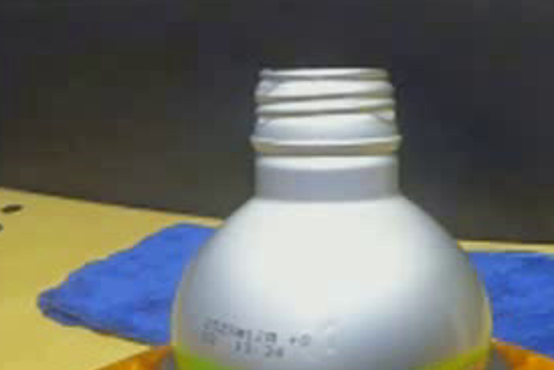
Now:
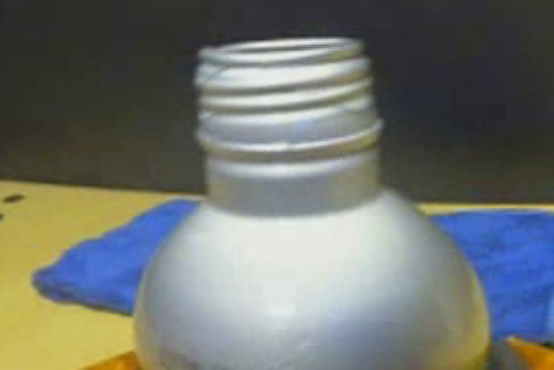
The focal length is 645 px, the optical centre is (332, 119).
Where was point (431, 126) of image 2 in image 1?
[447, 165]
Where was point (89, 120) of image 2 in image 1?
[100, 136]
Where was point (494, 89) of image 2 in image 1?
[515, 133]
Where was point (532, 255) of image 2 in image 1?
[542, 301]
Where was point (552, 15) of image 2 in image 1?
out of view
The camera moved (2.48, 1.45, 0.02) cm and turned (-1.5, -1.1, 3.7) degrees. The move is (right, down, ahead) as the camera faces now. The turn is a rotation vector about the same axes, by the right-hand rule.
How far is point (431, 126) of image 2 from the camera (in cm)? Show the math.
Same point in image 1: (447, 165)
Lens distortion: too large to triangulate
Depth ≈ 46.9 cm
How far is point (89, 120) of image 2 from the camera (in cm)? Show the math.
Same point in image 1: (100, 136)
Lens distortion: too large to triangulate
Depth ≈ 56.8 cm
